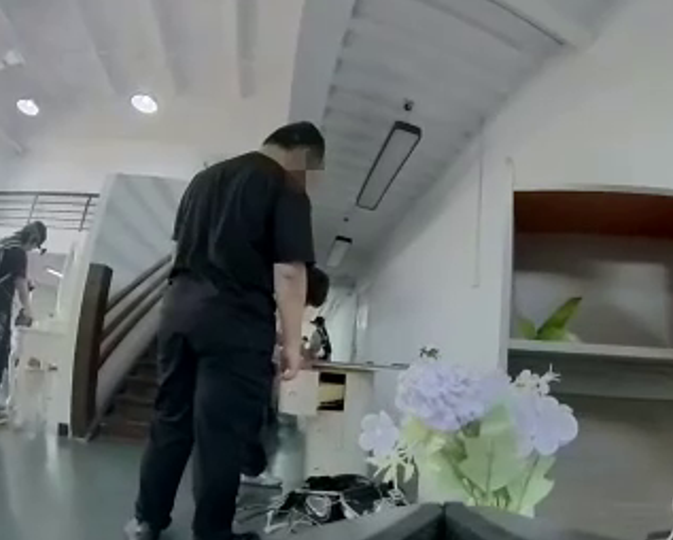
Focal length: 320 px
When the surface at (429, 100) and the surface at (527, 230) are compared by distance to the camera, the closer is the surface at (527, 230).
The surface at (206, 475) has a depth from the camera of 0.86 meters.
Relative to the camera, the surface at (141, 366) sits at a depth of 2.55 meters.
The z-distance from the camera to the surface at (139, 294) is 2.71 meters.
From where the picture was taken, the surface at (642, 115) is about 0.76 meters away.
In this image, the depth of the surface at (455, 296) is roughly 1.88 meters.
